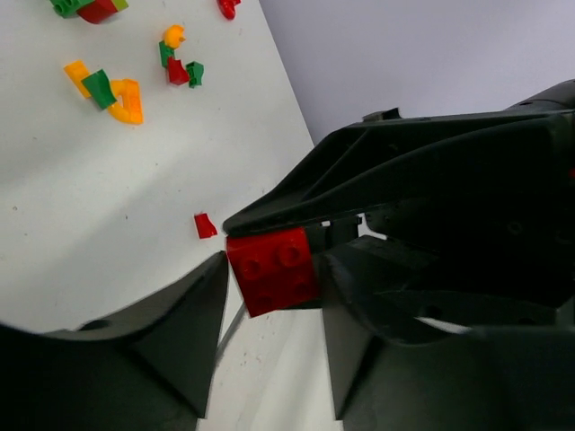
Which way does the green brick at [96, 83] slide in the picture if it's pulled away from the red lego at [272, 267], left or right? left
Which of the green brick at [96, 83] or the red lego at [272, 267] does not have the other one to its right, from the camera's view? the red lego
